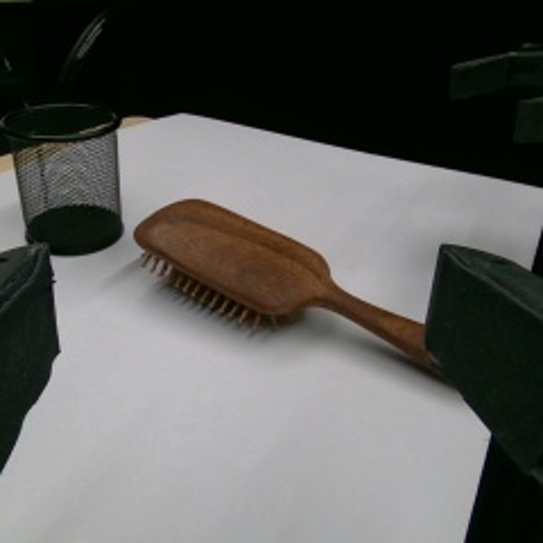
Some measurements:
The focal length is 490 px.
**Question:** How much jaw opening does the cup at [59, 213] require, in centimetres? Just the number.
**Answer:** 7.6

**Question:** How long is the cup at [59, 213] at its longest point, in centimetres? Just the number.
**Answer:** 12.5

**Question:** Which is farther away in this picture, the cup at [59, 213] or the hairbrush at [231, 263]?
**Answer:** cup

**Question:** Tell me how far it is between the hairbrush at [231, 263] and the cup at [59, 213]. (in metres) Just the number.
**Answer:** 0.148

